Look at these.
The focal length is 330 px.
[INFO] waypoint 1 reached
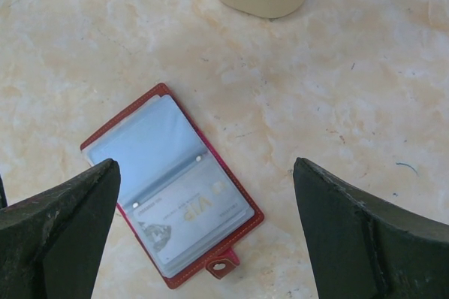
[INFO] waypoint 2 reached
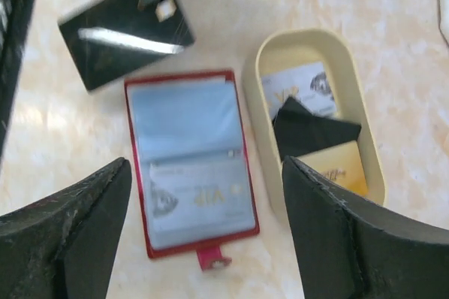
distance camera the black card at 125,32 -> 21.4 cm
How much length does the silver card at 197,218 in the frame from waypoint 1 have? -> 9.2 cm
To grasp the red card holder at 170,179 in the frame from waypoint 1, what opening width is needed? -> 10.1 cm
